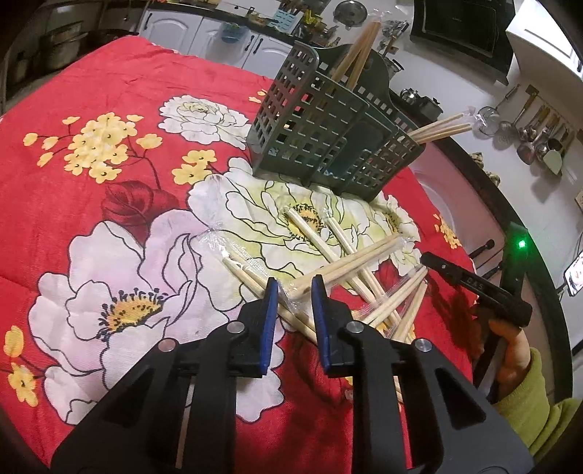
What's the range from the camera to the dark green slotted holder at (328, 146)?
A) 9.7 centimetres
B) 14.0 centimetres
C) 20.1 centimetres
C) 20.1 centimetres
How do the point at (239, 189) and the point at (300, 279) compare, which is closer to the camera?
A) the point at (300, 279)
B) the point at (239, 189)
A) the point at (300, 279)
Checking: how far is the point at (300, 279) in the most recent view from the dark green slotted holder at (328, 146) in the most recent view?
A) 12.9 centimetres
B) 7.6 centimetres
A) 12.9 centimetres
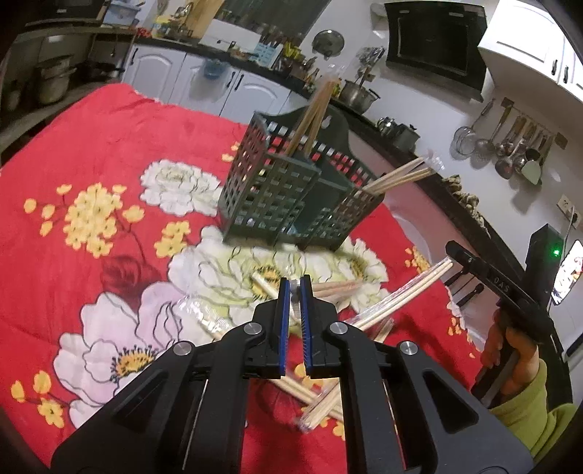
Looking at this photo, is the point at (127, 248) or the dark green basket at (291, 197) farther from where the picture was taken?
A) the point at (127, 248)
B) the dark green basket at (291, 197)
B) the dark green basket at (291, 197)
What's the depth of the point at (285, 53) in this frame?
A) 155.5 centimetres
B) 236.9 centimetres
A) 155.5 centimetres
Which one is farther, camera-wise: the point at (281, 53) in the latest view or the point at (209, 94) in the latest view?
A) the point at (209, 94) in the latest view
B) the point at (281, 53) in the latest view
B) the point at (281, 53) in the latest view
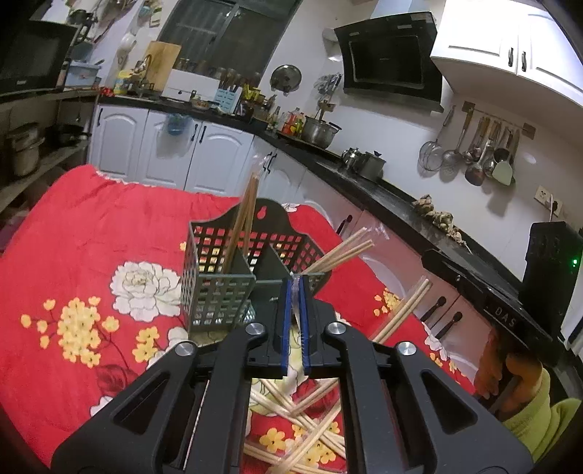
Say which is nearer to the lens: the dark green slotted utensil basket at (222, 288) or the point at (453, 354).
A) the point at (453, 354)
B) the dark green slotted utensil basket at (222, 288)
B) the dark green slotted utensil basket at (222, 288)
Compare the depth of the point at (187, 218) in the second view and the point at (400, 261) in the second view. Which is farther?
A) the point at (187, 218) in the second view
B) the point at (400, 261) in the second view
B) the point at (400, 261) in the second view
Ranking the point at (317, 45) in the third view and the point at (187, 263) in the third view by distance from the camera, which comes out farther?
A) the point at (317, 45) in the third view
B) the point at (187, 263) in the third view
A) the point at (317, 45) in the third view
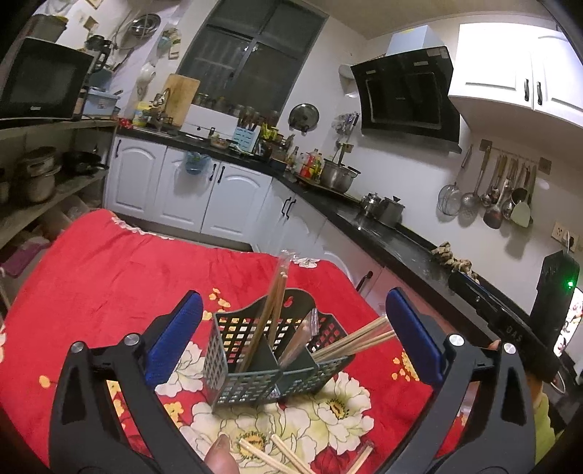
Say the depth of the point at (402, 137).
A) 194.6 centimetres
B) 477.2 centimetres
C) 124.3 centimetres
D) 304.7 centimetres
C) 124.3 centimetres
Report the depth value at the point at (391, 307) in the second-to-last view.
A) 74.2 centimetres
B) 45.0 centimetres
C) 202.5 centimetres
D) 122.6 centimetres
B) 45.0 centimetres
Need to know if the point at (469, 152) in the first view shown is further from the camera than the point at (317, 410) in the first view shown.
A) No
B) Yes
B) Yes
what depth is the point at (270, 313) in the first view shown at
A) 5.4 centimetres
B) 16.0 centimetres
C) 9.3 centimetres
C) 9.3 centimetres
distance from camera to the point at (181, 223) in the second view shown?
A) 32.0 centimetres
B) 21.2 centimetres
B) 21.2 centimetres
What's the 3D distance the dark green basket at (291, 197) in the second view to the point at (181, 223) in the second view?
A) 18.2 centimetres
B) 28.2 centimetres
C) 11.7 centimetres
C) 11.7 centimetres
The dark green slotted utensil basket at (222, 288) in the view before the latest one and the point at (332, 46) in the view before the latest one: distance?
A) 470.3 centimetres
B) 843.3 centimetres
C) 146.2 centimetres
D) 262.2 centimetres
D) 262.2 centimetres
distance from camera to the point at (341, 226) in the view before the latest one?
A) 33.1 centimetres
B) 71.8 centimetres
B) 71.8 centimetres
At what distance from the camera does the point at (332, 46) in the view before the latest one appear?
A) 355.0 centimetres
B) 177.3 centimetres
B) 177.3 centimetres
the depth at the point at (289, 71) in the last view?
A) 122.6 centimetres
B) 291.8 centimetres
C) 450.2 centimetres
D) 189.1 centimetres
D) 189.1 centimetres
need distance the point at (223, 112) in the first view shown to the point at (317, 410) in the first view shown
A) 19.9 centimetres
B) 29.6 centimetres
B) 29.6 centimetres
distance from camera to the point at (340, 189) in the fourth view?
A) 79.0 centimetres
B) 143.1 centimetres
B) 143.1 centimetres
